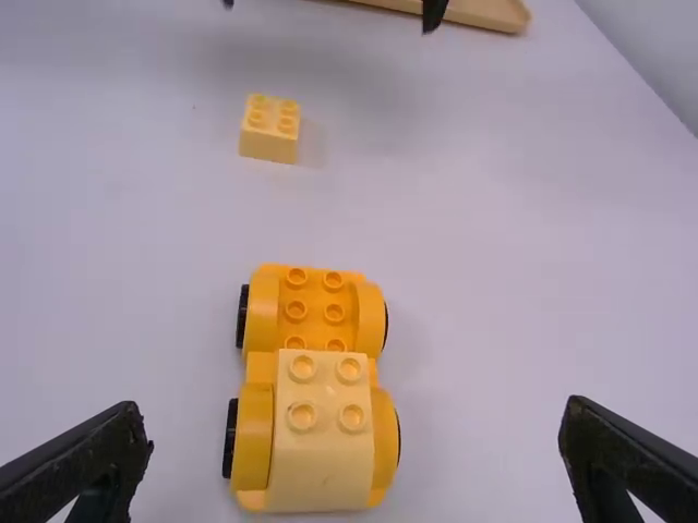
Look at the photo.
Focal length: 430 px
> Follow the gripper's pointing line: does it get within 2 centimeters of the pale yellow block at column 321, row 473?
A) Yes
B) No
B
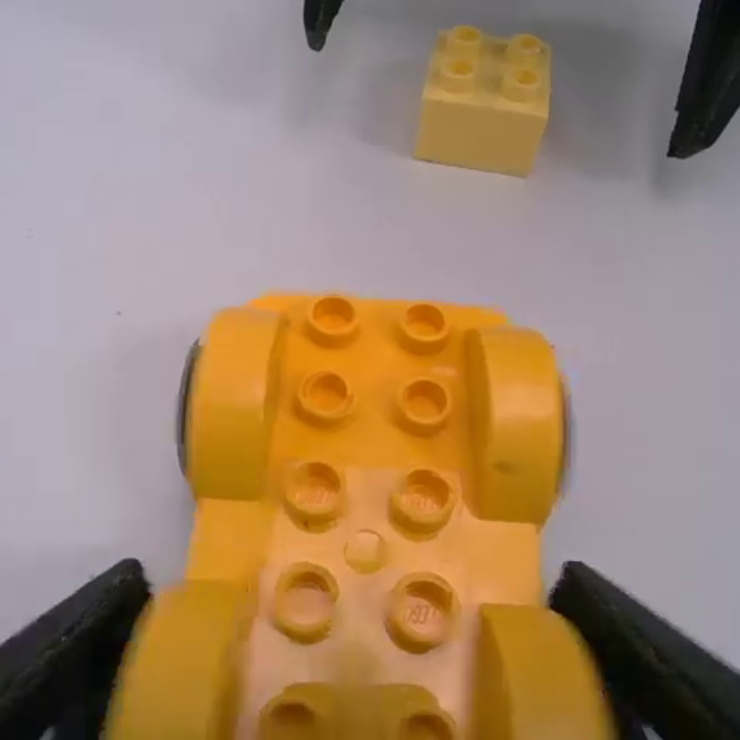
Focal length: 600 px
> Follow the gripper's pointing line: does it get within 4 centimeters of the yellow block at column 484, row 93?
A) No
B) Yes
A
